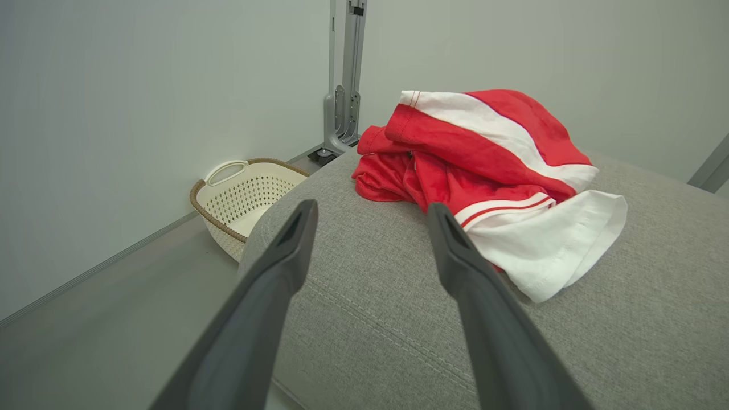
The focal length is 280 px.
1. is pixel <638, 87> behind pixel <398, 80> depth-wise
No
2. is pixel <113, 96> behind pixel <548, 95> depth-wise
No
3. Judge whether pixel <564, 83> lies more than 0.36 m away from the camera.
Yes
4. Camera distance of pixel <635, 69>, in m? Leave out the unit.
0.504
